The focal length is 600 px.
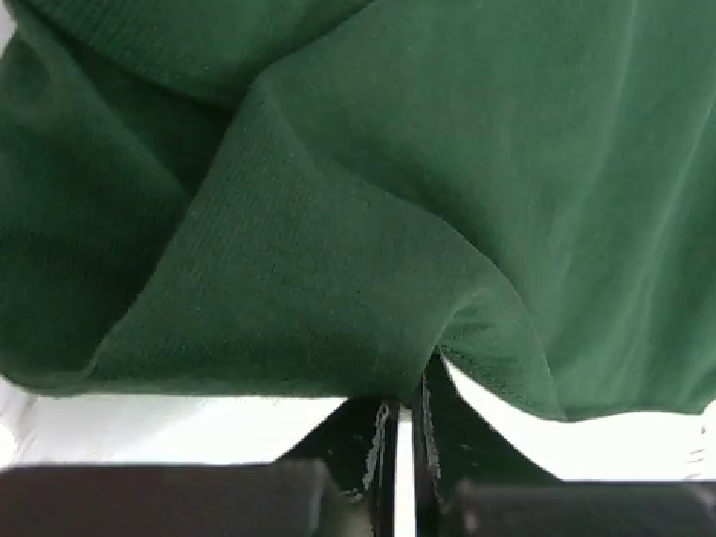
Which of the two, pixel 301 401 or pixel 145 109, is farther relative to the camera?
pixel 301 401

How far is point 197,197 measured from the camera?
0.112m

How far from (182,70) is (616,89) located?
12.6cm

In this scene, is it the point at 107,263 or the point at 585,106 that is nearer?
the point at 107,263

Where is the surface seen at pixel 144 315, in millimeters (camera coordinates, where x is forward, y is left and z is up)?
(109, 37, -8)

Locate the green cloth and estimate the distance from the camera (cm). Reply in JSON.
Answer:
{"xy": [420, 147], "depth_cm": 13.4}

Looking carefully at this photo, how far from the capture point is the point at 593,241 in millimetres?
195

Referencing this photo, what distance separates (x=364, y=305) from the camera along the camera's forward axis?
121 millimetres

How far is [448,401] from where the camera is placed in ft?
0.335

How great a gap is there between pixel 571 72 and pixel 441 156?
0.050 meters

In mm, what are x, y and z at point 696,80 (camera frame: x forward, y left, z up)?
(196, -116, 65)

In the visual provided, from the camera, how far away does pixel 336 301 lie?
0.119 metres

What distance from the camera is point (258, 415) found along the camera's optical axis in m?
0.146

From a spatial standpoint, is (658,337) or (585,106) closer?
(585,106)

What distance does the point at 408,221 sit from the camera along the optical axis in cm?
13.2

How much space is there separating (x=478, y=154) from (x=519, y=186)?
0.020 m

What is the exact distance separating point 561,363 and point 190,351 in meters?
0.136

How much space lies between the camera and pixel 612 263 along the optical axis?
20.1 centimetres
